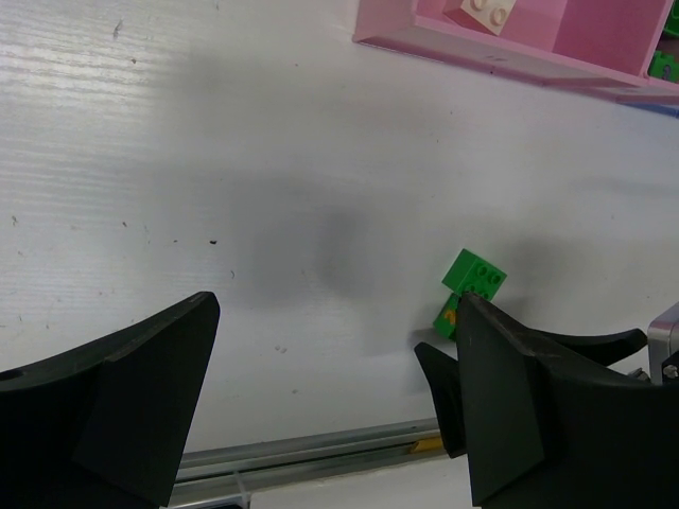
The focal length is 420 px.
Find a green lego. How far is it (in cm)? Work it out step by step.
Pixel: (470, 275)
Edges: (453, 265), (496, 293)
Size in pixels = sqrt((496 - 453)**2 + (293 - 265)**2) = 51 px
Physical size ~ 4.1 cm
Depth = focal length * physical size / size in pixels = 420 * 4.1 / 51 = 33.8 cm
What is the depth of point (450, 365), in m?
0.286
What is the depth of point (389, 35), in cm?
21.1
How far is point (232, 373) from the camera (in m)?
0.291
